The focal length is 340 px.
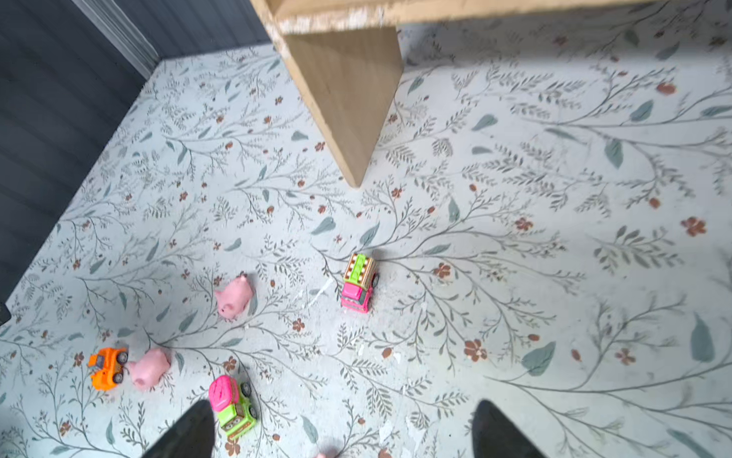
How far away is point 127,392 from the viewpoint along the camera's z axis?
0.386 metres

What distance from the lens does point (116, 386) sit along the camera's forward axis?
0.394 meters

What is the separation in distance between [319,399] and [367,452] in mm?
61

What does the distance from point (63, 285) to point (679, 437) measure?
2.441ft

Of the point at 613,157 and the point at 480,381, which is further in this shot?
the point at 613,157

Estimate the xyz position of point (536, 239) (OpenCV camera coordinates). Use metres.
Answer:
(0.163, 0.010, 0.335)

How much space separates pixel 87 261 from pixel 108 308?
0.382 feet

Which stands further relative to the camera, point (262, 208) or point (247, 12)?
point (247, 12)

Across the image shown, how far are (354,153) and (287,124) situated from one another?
0.583 feet

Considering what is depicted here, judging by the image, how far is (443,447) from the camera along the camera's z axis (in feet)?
0.924

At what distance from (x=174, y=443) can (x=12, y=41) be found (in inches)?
33.57

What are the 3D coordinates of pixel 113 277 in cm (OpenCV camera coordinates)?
(-37.8, 6.8, 47.8)

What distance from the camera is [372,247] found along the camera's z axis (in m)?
0.381

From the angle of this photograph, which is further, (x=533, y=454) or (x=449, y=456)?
(x=449, y=456)

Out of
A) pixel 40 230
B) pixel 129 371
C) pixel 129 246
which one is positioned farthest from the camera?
pixel 40 230

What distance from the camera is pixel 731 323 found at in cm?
26.9

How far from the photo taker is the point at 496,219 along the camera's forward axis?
1.166ft

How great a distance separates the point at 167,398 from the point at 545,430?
37.7 centimetres

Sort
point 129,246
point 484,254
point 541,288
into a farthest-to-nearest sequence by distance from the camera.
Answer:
point 129,246, point 484,254, point 541,288

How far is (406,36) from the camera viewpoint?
0.525m

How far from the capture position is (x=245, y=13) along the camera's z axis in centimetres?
64.0

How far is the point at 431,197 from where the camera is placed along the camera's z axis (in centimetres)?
38.8

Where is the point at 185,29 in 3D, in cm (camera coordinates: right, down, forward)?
(-39.5, -40.7, 70.1)
